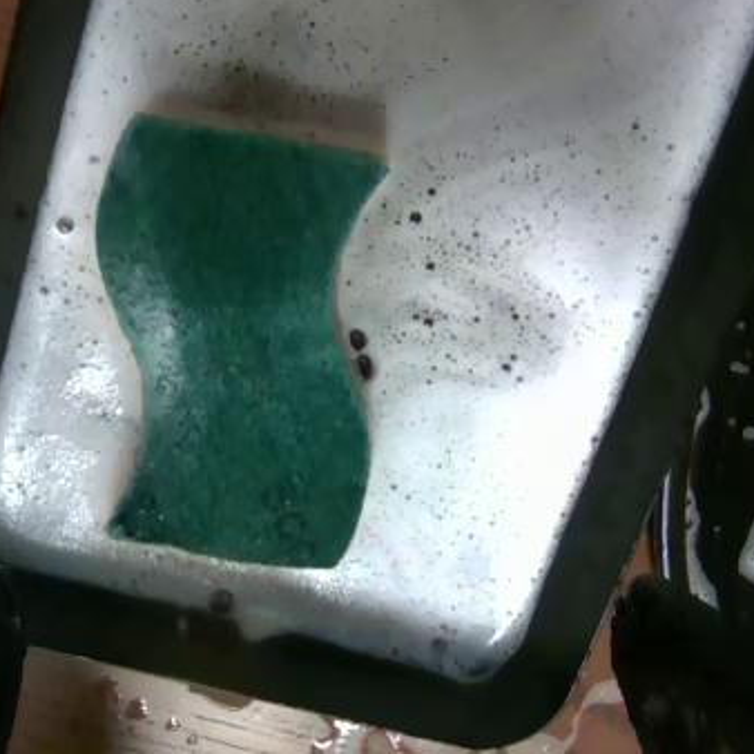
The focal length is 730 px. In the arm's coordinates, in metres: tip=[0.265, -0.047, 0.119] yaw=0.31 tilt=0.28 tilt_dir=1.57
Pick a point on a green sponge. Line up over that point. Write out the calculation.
Green sponge: pixel (228, 210)
Going straight down, the gripper lands at: (283, 408)
Error right in the picture: about -0.014 m
Error up in the picture: about 0.052 m
Picture right, in the arm's axes = (cos(yaw), sin(yaw)) = (cos(0.31), sin(0.31)) = (0.952, 0.305)
Picture up, in the arm's axes = (-sin(yaw), cos(yaw)) = (-0.305, 0.952)
Move = error right * picture right + error up * picture up = -0.014 * (0.952, 0.305) + 0.052 * (-0.305, 0.952) = (-0.029, 0.045) m
New position = tip + move = (0.265, -0.047) + (-0.029, 0.045) = (0.236, -0.002) m
Length of the move = sqrt((-0.029)^2 + 0.045^2) = 0.054 m
Lined up before moving (within 0.02 m)? 0.054 >= 0.02, so no
